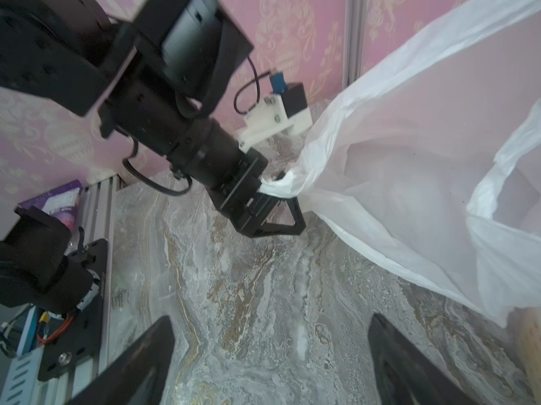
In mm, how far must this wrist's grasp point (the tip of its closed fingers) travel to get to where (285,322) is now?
212

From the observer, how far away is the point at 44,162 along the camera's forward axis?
1.644 feet

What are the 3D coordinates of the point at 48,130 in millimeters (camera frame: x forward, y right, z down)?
(473, -468, -142)

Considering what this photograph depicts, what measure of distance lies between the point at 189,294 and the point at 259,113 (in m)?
0.26

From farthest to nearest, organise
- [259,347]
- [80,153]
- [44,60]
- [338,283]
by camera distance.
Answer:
[80,153] > [338,283] > [259,347] > [44,60]

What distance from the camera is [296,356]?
261 mm

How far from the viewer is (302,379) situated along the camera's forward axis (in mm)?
247

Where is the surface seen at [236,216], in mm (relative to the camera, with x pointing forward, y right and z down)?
(219, -33, 13)

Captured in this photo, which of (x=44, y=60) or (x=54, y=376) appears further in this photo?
(x=54, y=376)

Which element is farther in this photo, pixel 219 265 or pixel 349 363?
pixel 219 265

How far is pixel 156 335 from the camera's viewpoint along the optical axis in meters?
0.08

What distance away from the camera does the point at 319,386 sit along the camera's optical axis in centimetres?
24.0

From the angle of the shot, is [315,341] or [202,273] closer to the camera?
[315,341]

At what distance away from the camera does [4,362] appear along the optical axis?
313 millimetres

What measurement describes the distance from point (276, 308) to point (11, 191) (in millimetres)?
642

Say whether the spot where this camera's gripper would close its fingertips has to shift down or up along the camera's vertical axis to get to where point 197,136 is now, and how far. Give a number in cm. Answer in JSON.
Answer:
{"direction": "up", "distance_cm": 10.3}

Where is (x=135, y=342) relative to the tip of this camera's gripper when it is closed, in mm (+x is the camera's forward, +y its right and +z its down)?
(-19, -43, -5)

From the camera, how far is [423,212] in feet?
1.15

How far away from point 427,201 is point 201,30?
0.38 meters

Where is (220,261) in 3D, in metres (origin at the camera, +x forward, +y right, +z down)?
(0.359, -0.078, 0.086)

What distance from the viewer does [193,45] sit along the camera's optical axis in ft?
0.51

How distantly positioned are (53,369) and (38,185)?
1.384 ft

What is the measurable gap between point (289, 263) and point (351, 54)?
2.050 feet

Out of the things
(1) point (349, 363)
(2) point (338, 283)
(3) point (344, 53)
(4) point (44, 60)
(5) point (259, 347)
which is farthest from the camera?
(3) point (344, 53)

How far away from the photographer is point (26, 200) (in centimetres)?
52.5

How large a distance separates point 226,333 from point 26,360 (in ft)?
0.91

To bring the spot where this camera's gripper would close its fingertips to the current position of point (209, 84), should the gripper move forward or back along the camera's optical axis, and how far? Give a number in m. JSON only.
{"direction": "forward", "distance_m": 0.068}
